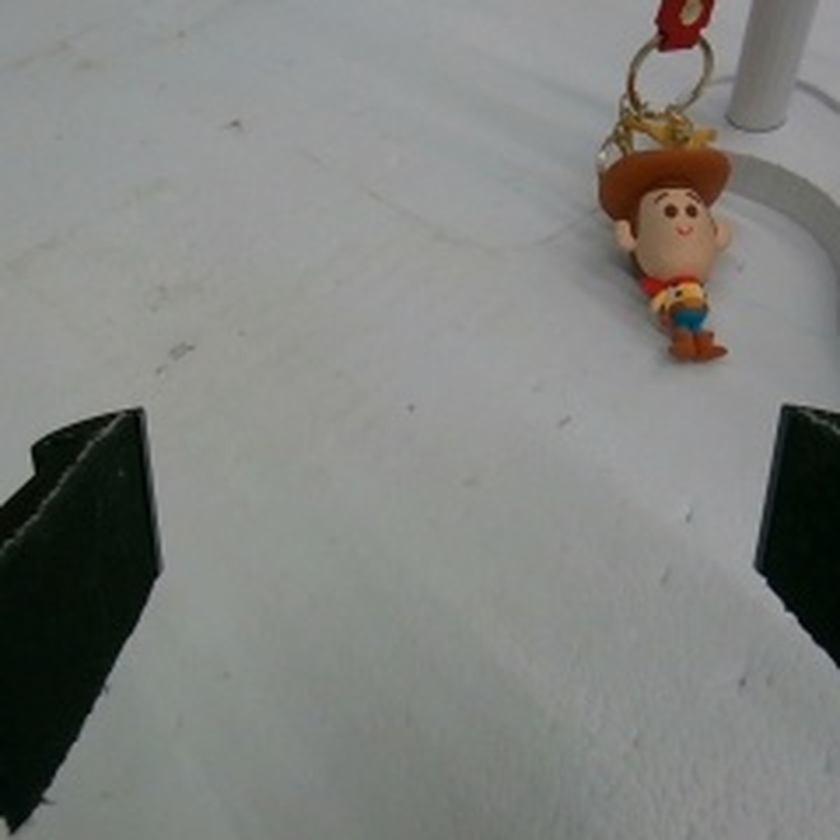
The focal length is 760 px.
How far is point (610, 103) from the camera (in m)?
0.32
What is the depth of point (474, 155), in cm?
30.3
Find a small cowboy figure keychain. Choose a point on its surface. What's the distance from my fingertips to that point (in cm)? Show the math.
Where the fingertips would meet: at (437, 463), depth ≈ 11.2 cm
Small cowboy figure keychain: at (663, 183), depth ≈ 23.7 cm
Forward = object depth - fingertip depth = 23.7 - 11.2 = 12.5 cm
Right of the fingertips ≈ 8.1 cm
Down from the fingertips ≈ -8.0 cm
Total distance = √(forward² + right² + down²) = √(12.5² + 8.1² + (-8.0)²) = 16.9 cm
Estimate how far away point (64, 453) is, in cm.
8.4
